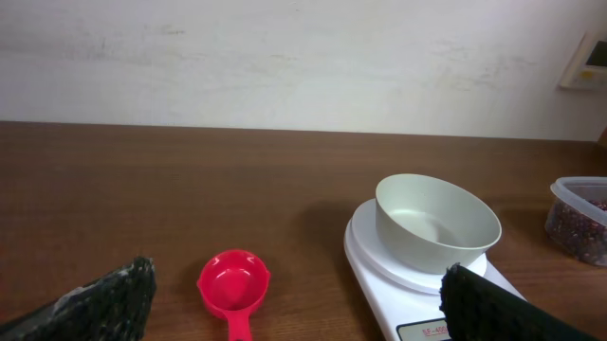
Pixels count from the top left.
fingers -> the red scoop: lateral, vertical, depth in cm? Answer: 6.4cm left; 13.9cm down; 13.2cm forward.
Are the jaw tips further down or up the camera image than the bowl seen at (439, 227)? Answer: Down.
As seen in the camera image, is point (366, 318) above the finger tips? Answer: No.
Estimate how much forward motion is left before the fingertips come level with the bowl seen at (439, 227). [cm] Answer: 20.8cm.
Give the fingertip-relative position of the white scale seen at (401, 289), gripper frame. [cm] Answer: 9.0cm right; 15.1cm down; 13.6cm forward.
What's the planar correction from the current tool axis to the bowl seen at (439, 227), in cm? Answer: 15.0cm right; 13.5cm down.
